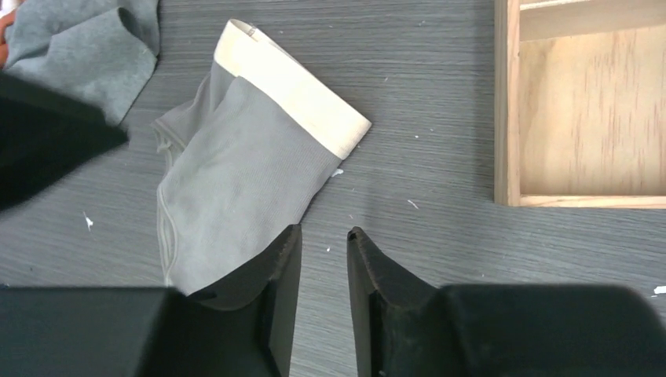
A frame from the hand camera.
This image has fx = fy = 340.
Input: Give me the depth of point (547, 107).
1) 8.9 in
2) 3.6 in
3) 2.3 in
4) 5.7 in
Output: 1) 8.9 in
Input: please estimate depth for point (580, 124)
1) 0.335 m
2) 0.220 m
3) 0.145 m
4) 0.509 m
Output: 2) 0.220 m
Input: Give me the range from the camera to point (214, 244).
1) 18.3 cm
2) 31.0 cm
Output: 2) 31.0 cm
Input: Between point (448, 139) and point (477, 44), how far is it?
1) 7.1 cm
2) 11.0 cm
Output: 1) 7.1 cm
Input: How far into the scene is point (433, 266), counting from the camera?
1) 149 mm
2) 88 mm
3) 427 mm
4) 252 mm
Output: 4) 252 mm
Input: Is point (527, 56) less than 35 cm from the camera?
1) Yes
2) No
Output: 1) Yes
